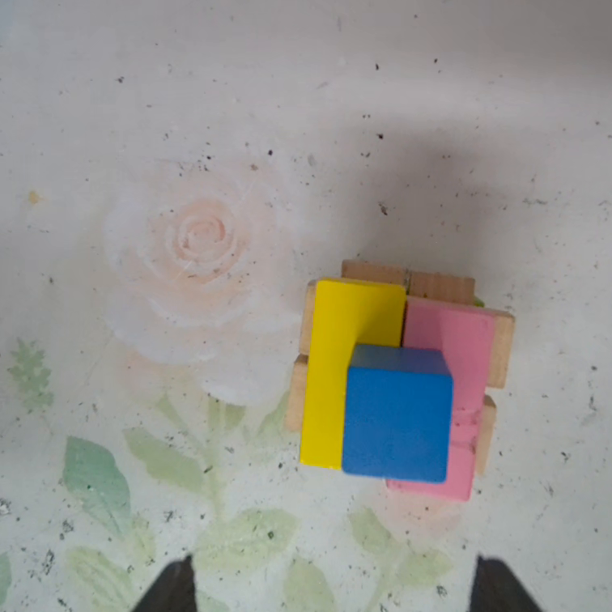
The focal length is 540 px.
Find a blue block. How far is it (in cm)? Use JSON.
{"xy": [400, 379], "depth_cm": 14.9}
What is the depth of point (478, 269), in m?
0.25
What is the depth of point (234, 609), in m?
0.27
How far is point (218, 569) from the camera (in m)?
0.27
